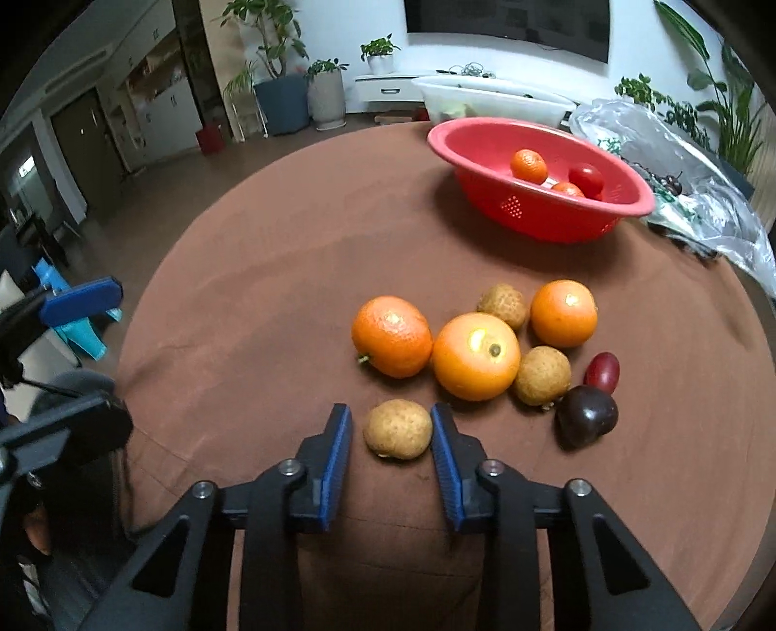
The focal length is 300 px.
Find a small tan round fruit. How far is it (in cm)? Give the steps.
Pixel: (398, 428)
Edge pixels: (392, 459), (404, 398)
Span in pixels = √((404 − 392)² + (459 − 398)²) = 62 px
True span ≈ 2.4 cm
Depth = focal length × true span / span in pixels = 300 × 2.4 / 62 = 11.6 cm
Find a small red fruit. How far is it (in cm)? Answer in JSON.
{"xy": [603, 372], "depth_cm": 11.6}
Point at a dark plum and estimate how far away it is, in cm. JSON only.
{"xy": [587, 415], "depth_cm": 10.0}
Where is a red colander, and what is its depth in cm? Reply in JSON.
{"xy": [490, 134], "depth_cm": 23.6}
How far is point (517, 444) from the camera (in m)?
0.117
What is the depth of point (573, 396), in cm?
10.9
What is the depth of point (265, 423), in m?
0.131
